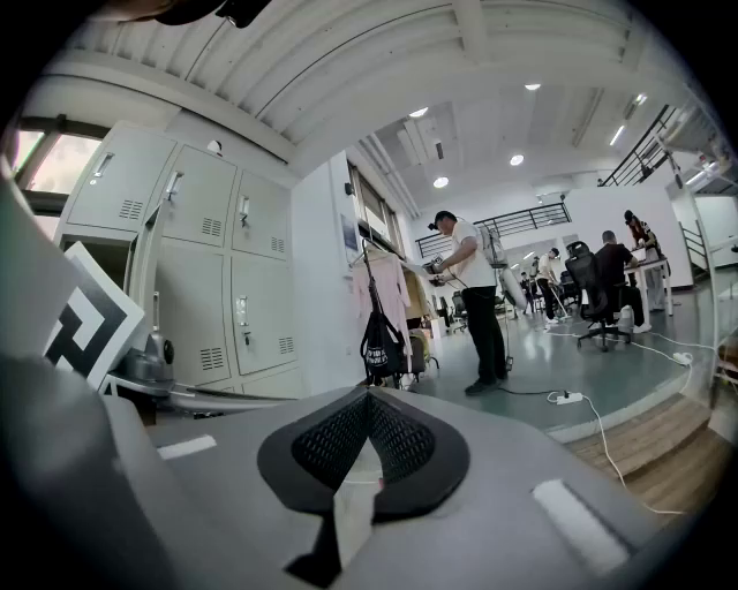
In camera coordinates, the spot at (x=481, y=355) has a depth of 1178 millimetres.
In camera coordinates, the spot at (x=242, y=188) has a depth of 549 millimetres.
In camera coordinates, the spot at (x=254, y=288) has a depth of 561 millimetres.
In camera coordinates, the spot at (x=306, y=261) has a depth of 1387 millimetres.
